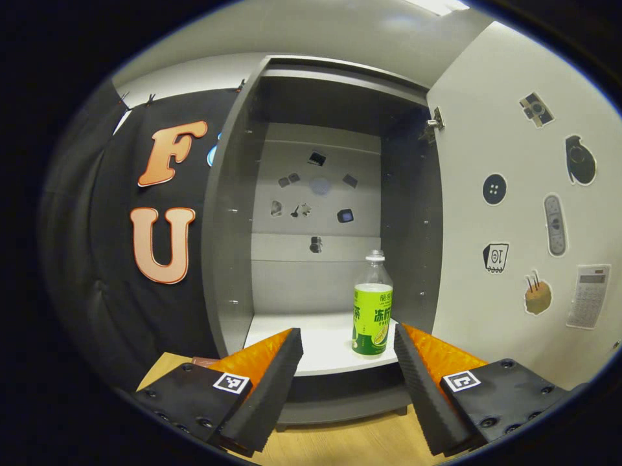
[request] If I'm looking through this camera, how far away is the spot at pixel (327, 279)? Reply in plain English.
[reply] From the viewpoint of this photo, the spot at pixel (327, 279) is 55.1 cm away.
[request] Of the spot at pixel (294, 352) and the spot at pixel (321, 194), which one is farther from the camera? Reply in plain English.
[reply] Looking at the spot at pixel (321, 194) and the spot at pixel (294, 352), the one further back is the spot at pixel (321, 194).
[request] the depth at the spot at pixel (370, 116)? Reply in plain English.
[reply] Along the camera's viewing axis, the spot at pixel (370, 116) is 46.3 cm out.
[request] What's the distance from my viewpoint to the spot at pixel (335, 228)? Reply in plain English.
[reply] The camera sees the spot at pixel (335, 228) at a depth of 57.1 cm.
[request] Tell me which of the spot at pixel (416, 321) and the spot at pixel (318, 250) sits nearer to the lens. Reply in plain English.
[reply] Between the spot at pixel (416, 321) and the spot at pixel (318, 250), the one more in the foreground is the spot at pixel (416, 321).
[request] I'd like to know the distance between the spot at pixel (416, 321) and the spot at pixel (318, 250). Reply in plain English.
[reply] Straight-line distance, the spot at pixel (416, 321) to the spot at pixel (318, 250): 32.1 cm.
